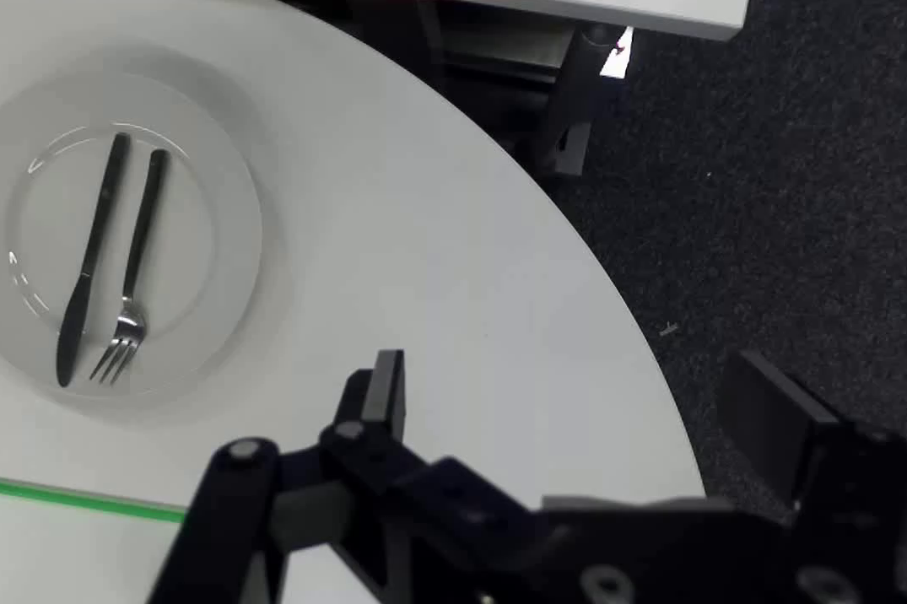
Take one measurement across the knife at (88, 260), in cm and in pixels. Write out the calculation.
True size ≈ 20.3 cm
Edge pixels: (58, 382), (120, 133)
Apparent size = √((120 − 58)² + (382 − 133)²) = 257 px
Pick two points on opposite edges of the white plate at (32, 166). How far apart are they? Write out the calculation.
True size ≈ 25.3 cm
Edge pixels: (82, 74), (125, 395)
Apparent size = √((125 − 82)² + (395 − 74)²) = 324 px
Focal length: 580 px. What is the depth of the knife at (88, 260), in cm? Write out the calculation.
Depth = focal length × true size ÷ apparent size = 580 × 20.3 ÷ 257 = 45.8 cm
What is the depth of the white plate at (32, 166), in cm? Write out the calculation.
Depth = focal length × true size ÷ apparent size = 580 × 25.3 ÷ 324 = 45.3 cm
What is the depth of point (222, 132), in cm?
44.0
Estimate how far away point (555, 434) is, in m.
0.467
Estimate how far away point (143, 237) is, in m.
0.458
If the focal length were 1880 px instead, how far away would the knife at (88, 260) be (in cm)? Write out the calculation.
Depth = focal length × true size ÷ apparent size = 1880 × 20.3 ÷ 257 = 148.5 cm
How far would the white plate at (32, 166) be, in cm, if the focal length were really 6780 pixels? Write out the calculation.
Depth = focal length × true size ÷ apparent size = 6780 × 25.3 ÷ 324 = 529.4 cm
